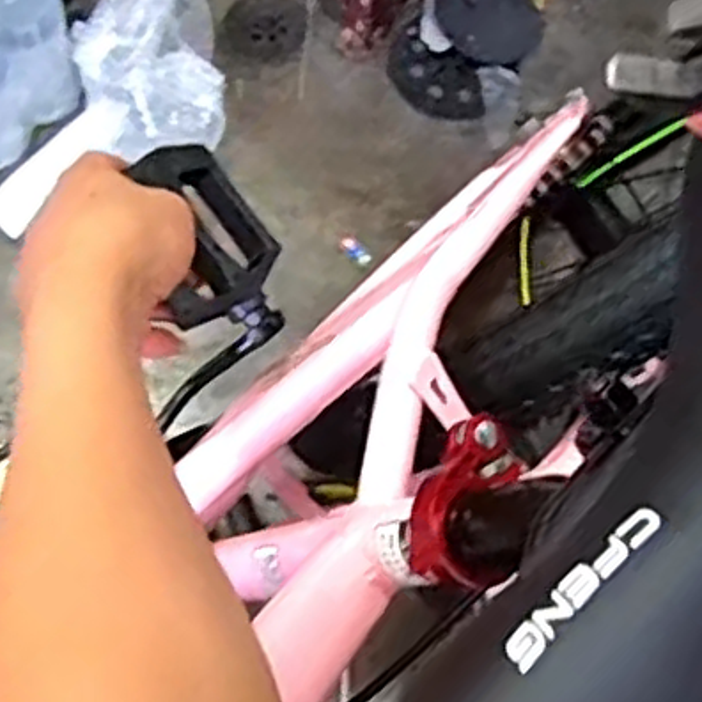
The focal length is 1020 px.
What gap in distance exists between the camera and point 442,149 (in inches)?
38.28

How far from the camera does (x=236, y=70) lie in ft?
3.17

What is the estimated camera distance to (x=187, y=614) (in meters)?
0.27

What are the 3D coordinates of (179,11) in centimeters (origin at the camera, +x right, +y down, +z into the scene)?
(-15.4, -29.7, 92.2)

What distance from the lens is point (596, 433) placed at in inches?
11.49

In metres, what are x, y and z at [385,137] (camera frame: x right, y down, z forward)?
(0.027, -0.192, 0.970)

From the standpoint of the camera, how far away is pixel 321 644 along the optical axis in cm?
36.3

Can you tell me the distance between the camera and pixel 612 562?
221mm

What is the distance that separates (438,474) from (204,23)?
2.341 ft

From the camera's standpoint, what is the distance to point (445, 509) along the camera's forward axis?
339 millimetres

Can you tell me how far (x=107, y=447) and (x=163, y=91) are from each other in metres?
0.59

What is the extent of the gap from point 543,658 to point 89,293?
0.712 feet

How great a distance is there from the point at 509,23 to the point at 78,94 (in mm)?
404

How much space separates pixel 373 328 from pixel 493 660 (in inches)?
12.24

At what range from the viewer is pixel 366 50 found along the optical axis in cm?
98.5

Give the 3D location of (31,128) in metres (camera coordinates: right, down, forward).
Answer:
(-0.289, -0.199, 0.909)

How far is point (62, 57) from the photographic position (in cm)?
87.2
